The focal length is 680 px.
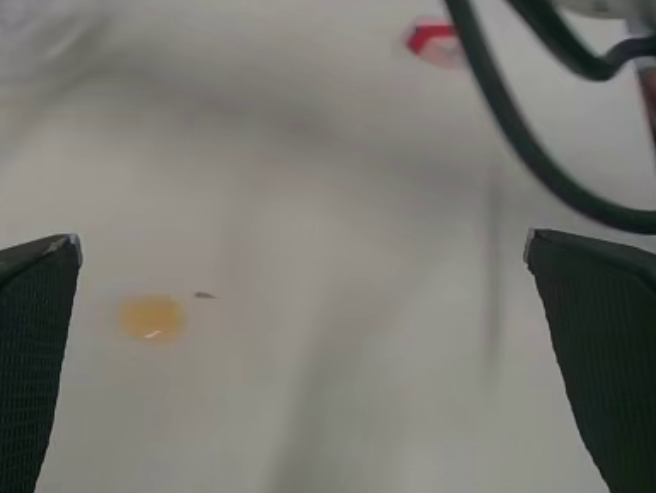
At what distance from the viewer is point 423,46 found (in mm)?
360

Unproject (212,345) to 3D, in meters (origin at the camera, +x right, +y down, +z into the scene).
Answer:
(-0.033, 0.028, 0.192)

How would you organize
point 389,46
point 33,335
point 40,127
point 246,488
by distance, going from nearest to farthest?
point 33,335
point 246,488
point 40,127
point 389,46

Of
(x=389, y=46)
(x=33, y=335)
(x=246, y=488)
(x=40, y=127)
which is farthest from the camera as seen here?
(x=389, y=46)

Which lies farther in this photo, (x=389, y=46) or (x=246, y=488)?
(x=389, y=46)

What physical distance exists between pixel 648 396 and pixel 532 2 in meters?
0.132

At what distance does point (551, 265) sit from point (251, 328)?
116mm

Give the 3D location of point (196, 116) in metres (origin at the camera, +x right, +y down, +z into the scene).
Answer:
(-0.053, -0.052, 0.264)

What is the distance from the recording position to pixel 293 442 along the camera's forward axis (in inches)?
7.10

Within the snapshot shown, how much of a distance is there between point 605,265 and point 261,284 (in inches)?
5.51

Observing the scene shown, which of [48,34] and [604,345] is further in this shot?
[48,34]

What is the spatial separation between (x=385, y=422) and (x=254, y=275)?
60 mm

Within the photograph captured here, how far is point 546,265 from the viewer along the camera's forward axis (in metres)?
0.103

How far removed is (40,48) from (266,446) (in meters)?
0.188

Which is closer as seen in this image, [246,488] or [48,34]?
[246,488]

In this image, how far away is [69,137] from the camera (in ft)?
0.760

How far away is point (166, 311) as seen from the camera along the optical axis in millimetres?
194

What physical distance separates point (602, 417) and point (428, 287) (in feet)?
0.499

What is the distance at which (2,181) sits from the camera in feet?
0.679

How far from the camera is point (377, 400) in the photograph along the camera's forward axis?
0.653 ft

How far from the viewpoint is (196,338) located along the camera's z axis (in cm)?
19.1

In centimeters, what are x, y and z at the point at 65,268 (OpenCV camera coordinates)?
(-3.7, 0.3, 9.3)

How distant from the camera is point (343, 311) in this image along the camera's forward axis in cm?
21.8
